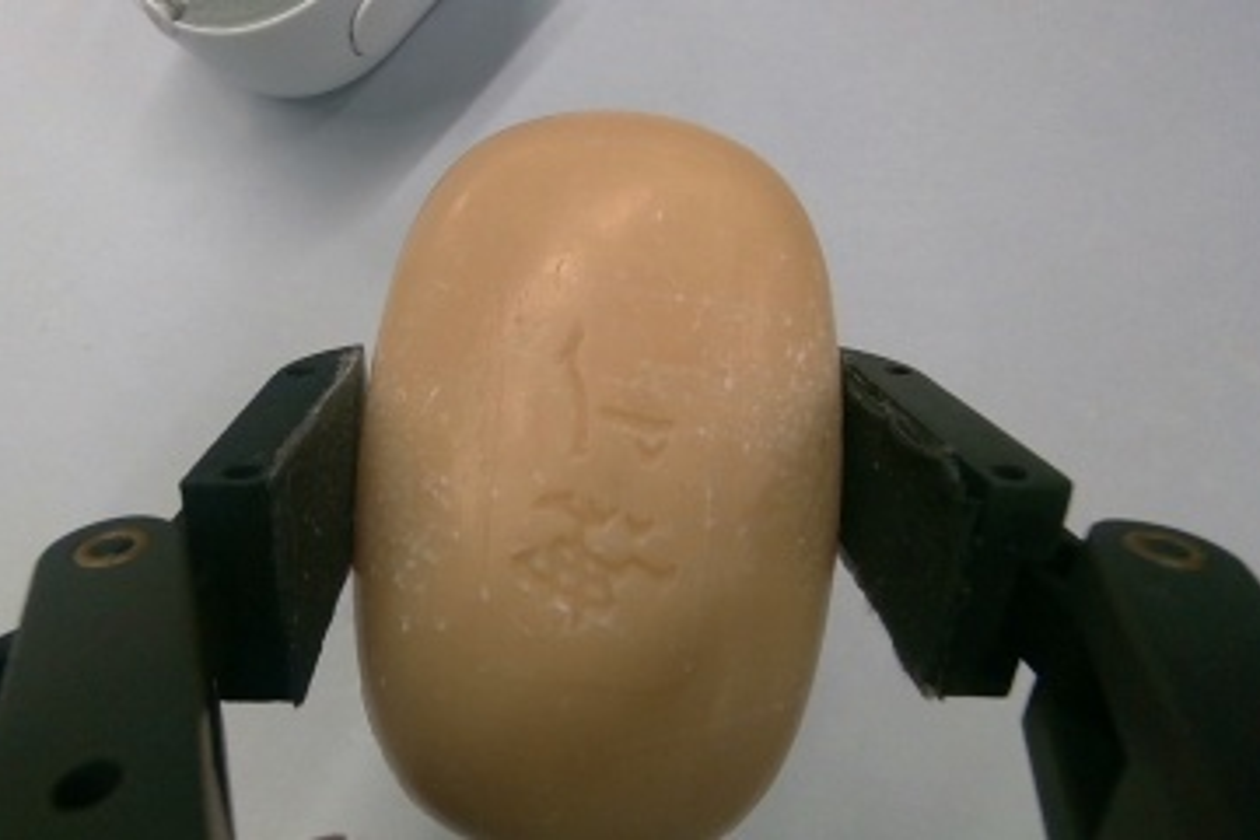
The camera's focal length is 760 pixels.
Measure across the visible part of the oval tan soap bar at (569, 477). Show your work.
Physical size ~ 5.8 cm
Endpoints: (362, 477), (838, 477)
Size in the image = 838 - 362 = 476 px
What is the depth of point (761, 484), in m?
0.08
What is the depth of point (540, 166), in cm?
9.2
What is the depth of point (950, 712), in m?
0.18
